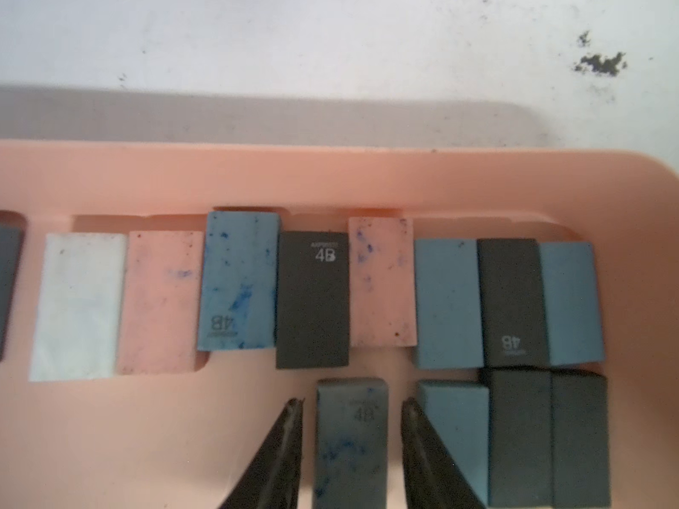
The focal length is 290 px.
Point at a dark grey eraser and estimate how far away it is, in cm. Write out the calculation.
Position in the image: (352, 441)
Opposite edges: (316, 442), (387, 444)
Span in pixels = √((387 − 316)² + (444 − 442)²) = 71 px
Actual span ≈ 2.2 cm
Depth = focal length × actual span ÷ span in pixels = 290 × 2.2 ÷ 71 = 9.0 cm
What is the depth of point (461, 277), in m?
0.108
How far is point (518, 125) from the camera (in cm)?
13.1
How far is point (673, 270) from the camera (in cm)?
9.4
